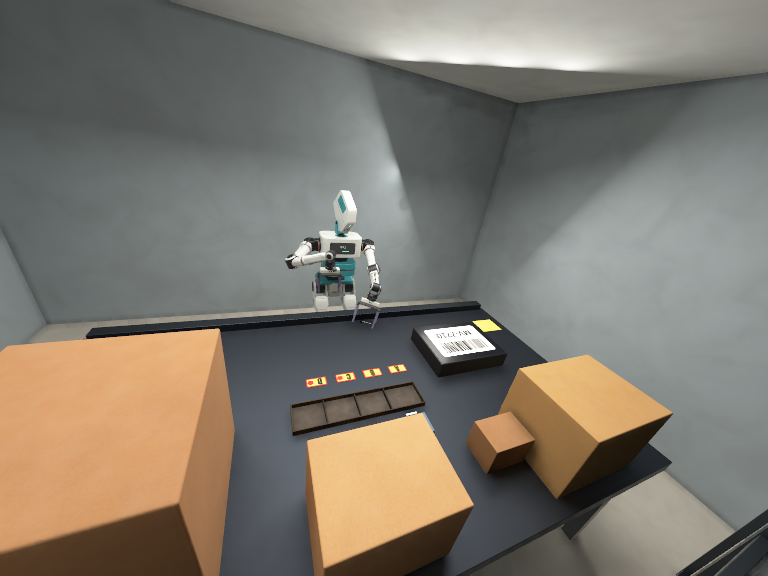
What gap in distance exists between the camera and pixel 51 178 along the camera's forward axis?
2086mm

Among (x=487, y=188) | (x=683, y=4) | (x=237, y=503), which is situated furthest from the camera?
(x=487, y=188)

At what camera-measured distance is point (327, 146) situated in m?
2.643

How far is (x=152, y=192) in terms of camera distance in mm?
2337

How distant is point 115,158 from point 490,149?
361.6 centimetres

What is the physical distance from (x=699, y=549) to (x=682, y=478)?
47.5 cm

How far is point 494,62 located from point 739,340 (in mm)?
2475

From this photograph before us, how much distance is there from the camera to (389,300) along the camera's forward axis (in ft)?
12.379

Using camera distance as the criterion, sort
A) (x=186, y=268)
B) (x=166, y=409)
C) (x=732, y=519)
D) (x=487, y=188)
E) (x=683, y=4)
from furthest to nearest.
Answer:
(x=487, y=188) > (x=186, y=268) > (x=732, y=519) > (x=683, y=4) > (x=166, y=409)

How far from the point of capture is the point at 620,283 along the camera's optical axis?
2.276m

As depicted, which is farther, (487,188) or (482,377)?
(487,188)

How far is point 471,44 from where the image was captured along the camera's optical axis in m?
1.818

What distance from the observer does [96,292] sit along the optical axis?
2526 millimetres

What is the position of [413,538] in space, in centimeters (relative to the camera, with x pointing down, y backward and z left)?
(62.3, -68.1, -7.3)

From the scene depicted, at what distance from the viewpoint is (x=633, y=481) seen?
1.152 meters

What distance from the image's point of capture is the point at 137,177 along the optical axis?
2258mm

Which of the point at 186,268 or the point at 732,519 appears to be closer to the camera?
the point at 732,519

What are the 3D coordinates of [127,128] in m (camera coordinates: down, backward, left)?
(-1.226, -2.107, 1.972)

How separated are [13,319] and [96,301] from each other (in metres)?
0.478

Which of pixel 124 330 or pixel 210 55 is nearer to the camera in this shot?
pixel 124 330

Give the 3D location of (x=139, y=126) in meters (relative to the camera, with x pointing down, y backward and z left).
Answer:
(-1.253, -2.125, 1.896)

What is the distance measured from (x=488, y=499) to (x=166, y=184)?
3099 mm

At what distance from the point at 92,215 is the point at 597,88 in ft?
14.127
